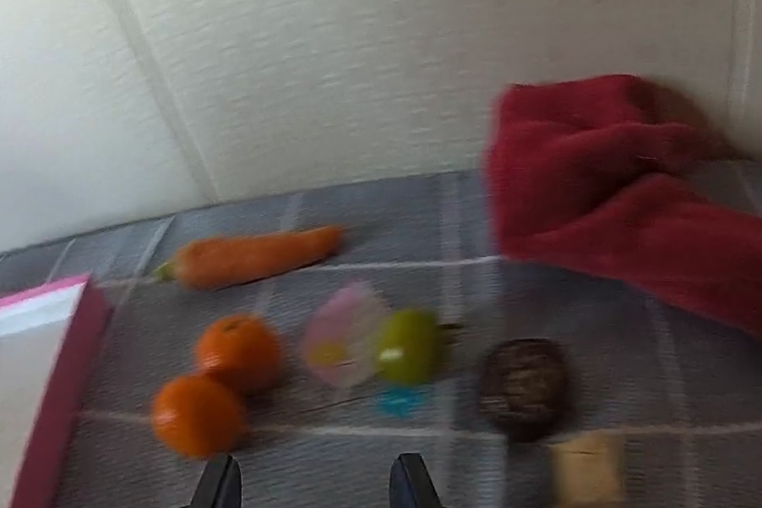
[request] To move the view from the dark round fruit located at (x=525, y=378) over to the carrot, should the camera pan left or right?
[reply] left
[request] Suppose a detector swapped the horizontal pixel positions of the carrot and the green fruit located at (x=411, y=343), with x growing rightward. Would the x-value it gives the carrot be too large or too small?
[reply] too large
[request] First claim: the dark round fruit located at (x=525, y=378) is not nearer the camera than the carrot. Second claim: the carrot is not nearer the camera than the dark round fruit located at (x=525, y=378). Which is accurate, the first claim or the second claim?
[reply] the second claim
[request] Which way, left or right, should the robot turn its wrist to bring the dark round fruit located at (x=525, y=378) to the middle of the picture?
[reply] right
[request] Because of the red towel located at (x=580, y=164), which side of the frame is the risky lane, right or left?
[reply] right
